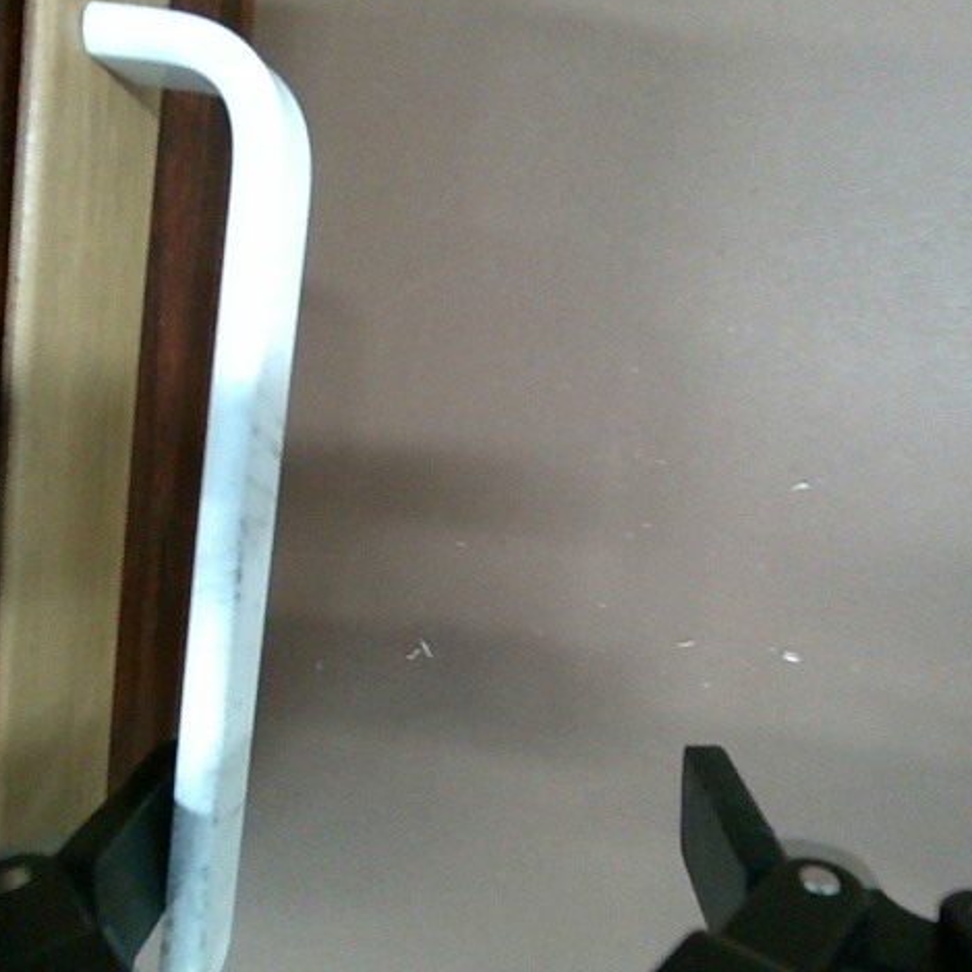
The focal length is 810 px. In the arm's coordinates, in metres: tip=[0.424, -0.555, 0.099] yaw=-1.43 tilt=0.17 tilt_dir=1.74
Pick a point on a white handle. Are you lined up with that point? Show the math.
White handle: pixel (164, 48)
Spot straight below the gripper: (523, 633)
Offset right in the picture ≈ -0.032 m
Offset up in the picture ≈ 0.132 m
Picture right, in the arm's axes = (cos(yaw), sin(yaw)) = (cos(-1.43), sin(-1.43)) = (0.140, -0.990)
Picture up, in the arm's axes = (-sin(yaw), cos(yaw)) = (0.990, 0.140)
Move = offset right · picture right + offset up · picture up = -0.032 · (0.140, -0.990) + 0.132 · (0.990, 0.140) = (0.126, 0.050) m
New position = tip + move = (0.424, -0.555) + (0.126, 0.050) = (0.550, -0.505) m
Length of the move = √(0.126² + 0.050²) = 0.136 m
Lined up (within 0.02 m)? 0.136 ≥ 0.02, so no
